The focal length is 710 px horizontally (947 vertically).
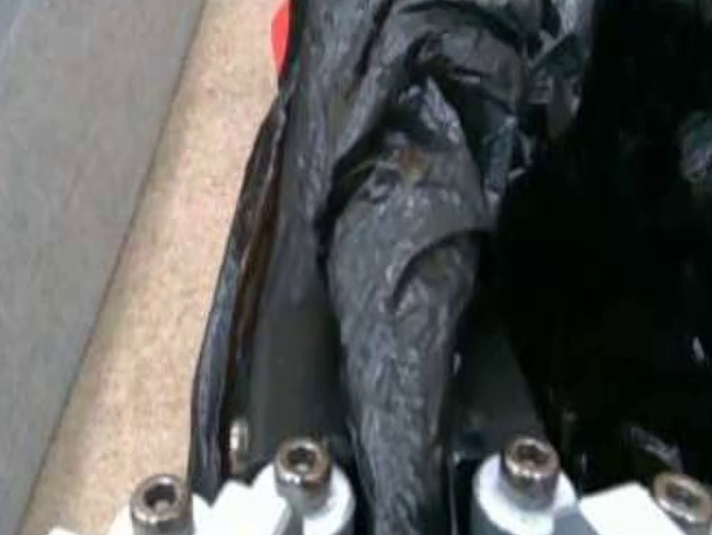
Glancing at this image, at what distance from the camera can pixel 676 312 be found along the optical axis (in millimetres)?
192

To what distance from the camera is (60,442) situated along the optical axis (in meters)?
0.524

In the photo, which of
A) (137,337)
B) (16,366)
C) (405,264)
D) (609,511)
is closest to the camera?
(609,511)

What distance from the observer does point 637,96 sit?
0.163m

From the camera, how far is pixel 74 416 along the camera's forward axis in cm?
53.2

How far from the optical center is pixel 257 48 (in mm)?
707

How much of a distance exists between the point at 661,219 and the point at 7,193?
435 millimetres

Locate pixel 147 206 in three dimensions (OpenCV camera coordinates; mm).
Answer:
(-188, -41, 631)

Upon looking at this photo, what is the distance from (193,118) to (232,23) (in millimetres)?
107

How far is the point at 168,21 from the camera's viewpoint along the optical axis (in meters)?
0.686

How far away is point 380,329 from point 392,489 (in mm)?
17

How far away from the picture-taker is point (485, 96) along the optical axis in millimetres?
118

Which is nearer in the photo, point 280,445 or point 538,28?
point 280,445

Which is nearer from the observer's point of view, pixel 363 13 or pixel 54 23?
pixel 363 13

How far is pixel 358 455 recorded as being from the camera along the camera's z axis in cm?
9.7

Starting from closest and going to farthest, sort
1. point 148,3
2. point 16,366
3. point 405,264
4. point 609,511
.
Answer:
point 609,511 < point 405,264 < point 16,366 < point 148,3

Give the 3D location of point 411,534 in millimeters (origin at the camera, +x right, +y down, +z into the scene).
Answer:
(7, 26, 92)

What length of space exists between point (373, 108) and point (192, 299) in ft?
1.552

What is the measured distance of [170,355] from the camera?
1.788 feet

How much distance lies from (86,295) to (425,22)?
496 mm

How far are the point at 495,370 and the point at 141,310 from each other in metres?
0.505

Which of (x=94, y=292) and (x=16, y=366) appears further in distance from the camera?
(x=94, y=292)

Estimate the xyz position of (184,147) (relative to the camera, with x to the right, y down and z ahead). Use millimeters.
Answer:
(-160, -84, 660)
